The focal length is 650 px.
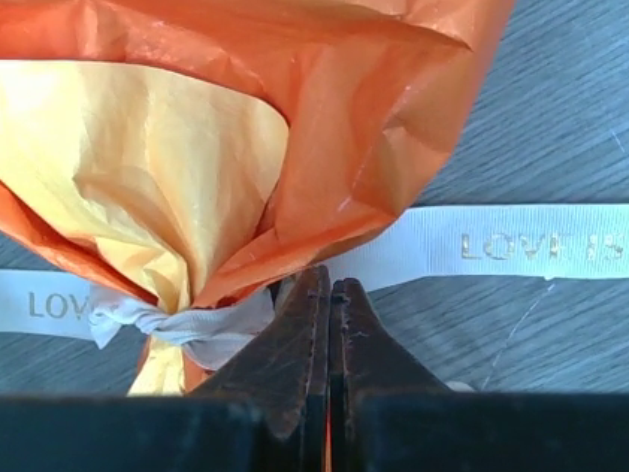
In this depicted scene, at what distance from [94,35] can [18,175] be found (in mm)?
37

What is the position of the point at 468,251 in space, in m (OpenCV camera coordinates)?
(0.050, 0.005, 0.209)

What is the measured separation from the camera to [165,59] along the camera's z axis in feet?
0.494

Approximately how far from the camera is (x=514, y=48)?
0.625 feet

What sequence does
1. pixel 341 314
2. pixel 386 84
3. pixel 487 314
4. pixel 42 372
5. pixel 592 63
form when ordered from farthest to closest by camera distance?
pixel 42 372 → pixel 487 314 → pixel 592 63 → pixel 386 84 → pixel 341 314

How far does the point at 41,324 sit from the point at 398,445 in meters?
0.246

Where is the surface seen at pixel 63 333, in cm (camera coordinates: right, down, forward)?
(-9.6, 3.7, 25.2)

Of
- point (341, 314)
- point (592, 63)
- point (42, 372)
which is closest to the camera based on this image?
point (341, 314)

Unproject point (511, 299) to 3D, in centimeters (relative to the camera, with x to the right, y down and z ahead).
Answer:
(6.5, 2.1, 21.0)

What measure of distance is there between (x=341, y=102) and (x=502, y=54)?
75mm

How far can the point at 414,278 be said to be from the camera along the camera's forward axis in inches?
8.48

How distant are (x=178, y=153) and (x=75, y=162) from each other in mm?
23

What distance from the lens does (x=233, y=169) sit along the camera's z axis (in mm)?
154

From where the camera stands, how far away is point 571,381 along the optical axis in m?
0.212

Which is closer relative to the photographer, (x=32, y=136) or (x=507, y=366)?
(x=32, y=136)

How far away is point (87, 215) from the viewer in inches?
5.93

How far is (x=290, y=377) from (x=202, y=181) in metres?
0.074

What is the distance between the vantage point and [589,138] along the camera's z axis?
0.192 metres

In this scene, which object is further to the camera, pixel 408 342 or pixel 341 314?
pixel 408 342

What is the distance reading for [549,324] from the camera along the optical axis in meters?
0.209

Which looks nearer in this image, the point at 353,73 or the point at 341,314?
the point at 341,314

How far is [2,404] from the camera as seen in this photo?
36 mm

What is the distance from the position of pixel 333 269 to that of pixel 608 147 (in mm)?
95
